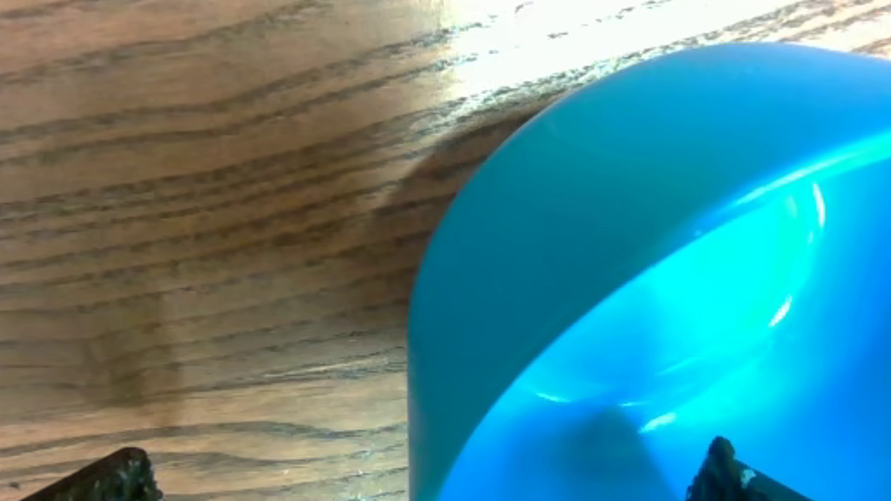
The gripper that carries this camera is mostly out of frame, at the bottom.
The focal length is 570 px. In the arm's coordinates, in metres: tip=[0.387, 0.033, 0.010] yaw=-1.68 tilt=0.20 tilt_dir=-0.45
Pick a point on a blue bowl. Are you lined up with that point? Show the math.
Blue bowl: at (702, 278)
Where the gripper would land: (423, 430)
Offset right in the picture ≈ 0.053 m
Offset up in the picture ≈ 0.030 m
Picture right, in the arm's axes = (cos(yaw), sin(yaw)) = (cos(-1.68), sin(-1.68)) = (-0.109, -0.994)
Picture up, in the arm's axes = (-sin(yaw), cos(yaw)) = (0.994, -0.109)
Move = offset right × picture right + offset up × picture up = 0.053 × (-0.109, -0.994) + 0.030 × (0.994, -0.109) = (0.024, -0.056) m
Target = tip + move = (0.387, 0.033) + (0.024, -0.056) = (0.411, -0.023) m
Length of the move = √(0.024² + (-0.056)²) = 0.061 m
Lined up (within 0.02 m)? 0.061 ≥ 0.02, so no
